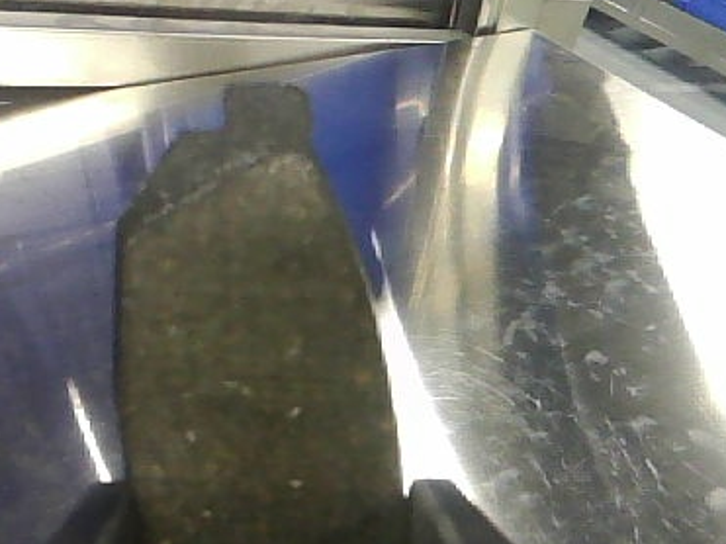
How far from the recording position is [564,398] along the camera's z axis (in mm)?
469

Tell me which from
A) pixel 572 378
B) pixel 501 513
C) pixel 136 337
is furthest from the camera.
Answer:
pixel 572 378

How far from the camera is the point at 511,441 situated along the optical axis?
0.44 m

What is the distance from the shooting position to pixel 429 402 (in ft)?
1.48

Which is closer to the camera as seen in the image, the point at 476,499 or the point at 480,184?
the point at 476,499

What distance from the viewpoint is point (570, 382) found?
48.0cm

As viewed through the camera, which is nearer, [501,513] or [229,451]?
[229,451]

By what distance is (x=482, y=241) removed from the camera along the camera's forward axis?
0.57 m

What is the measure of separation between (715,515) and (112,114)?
0.43 meters

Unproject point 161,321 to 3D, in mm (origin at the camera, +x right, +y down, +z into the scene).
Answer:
(-23, 6, 109)

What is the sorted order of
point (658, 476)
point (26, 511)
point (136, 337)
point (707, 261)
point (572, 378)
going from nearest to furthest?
point (136, 337), point (26, 511), point (658, 476), point (572, 378), point (707, 261)

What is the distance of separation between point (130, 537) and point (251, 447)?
1.7cm

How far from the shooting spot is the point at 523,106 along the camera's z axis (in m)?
0.74

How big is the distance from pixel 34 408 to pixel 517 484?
209mm

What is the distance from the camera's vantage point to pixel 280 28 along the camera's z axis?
749 millimetres

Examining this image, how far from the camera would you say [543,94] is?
76.2 centimetres

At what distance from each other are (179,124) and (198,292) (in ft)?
1.78

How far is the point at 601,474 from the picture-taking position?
431 millimetres

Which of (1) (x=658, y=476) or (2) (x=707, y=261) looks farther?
(2) (x=707, y=261)

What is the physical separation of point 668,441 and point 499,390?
0.08 metres

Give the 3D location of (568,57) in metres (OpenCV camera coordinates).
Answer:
(0.168, -0.177, 0.828)

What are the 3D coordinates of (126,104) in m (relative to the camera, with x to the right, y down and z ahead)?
(-0.159, -0.112, 0.641)

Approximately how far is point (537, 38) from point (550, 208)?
286mm
